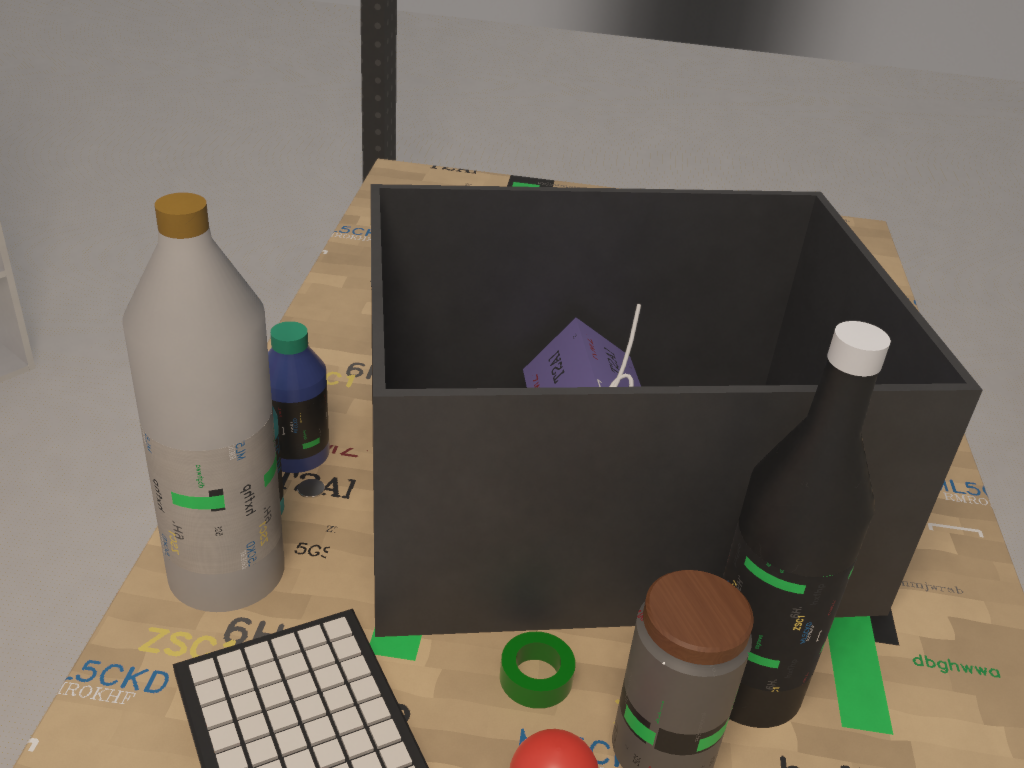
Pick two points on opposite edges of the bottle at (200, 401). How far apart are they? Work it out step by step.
Actual span ~ 8.5 cm
Edges: (138, 412), (270, 390)
Span in pixels = sqrt((270 - 138)**2 + (412 - 390)**2) = 134 px
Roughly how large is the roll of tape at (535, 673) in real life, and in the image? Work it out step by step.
Actual span ~ 5.5 cm
Edges: (531, 707), (542, 632)
Span in pixels = sqrt((542 - 531)**2 + (707 - 632)**2) = 76 px
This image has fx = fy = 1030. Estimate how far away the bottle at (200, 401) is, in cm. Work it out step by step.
Distance from the camera = focal length * actual span / span in pixels = 1030 * 8.5 / 134 = 65.3 cm
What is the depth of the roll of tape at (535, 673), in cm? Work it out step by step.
Distance from the camera = focal length * actual span / span in pixels = 1030 * 5.5 / 76 = 74.5 cm
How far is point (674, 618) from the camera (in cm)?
60.3
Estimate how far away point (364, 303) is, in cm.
112.7
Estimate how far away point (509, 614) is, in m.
0.76
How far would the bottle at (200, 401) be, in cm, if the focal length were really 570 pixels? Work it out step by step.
Distance from the camera = focal length * actual span / span in pixels = 570 * 8.5 / 134 = 36.2 cm
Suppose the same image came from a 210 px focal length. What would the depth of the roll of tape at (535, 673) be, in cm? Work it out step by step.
Distance from the camera = focal length * actual span / span in pixels = 210 * 5.5 / 76 = 15.2 cm
